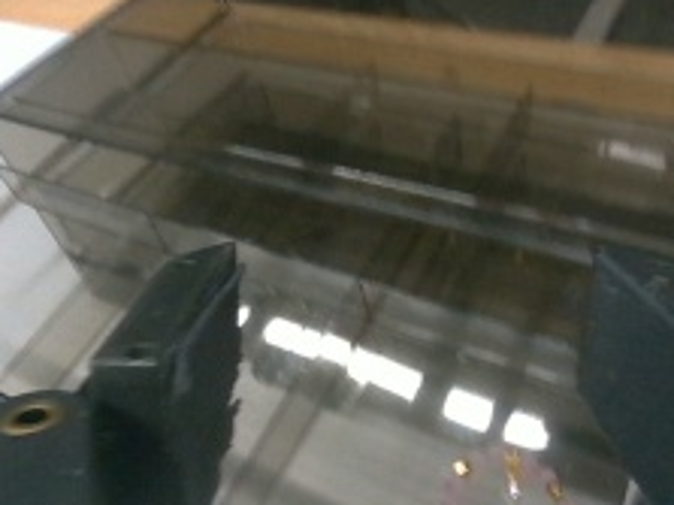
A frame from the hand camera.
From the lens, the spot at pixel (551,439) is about 217 mm away.
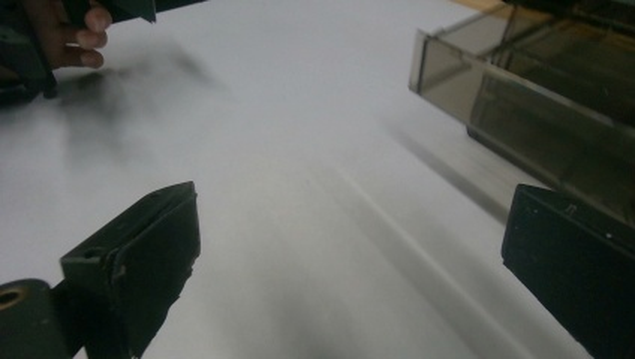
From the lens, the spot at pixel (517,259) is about 85 mm away.
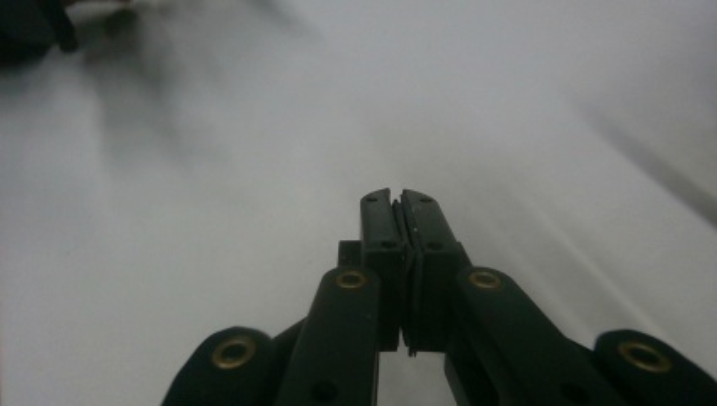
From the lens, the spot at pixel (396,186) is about 166 mm away.
